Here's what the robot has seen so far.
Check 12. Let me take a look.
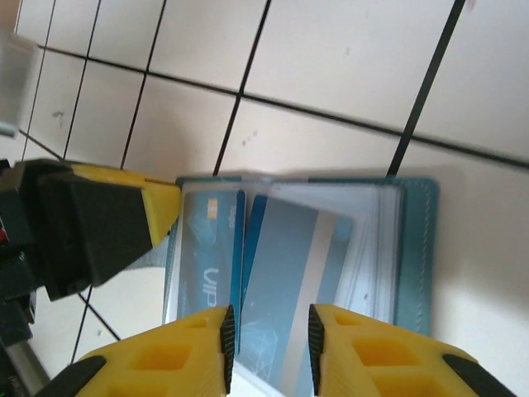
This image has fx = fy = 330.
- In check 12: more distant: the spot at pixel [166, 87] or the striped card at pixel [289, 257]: the spot at pixel [166, 87]
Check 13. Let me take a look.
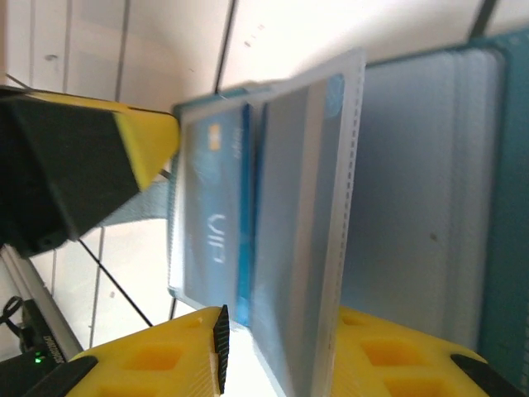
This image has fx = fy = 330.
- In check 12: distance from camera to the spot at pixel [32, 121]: 368 mm
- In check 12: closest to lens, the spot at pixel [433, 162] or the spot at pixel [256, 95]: the spot at pixel [433, 162]
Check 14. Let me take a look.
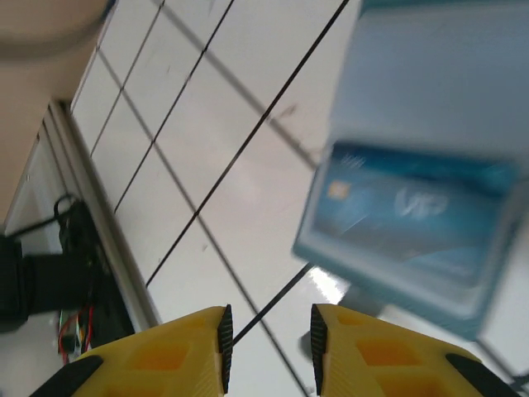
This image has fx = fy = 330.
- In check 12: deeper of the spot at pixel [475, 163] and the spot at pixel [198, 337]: the spot at pixel [475, 163]
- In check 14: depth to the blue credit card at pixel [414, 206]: 154 mm
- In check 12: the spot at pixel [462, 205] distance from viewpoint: 126 mm
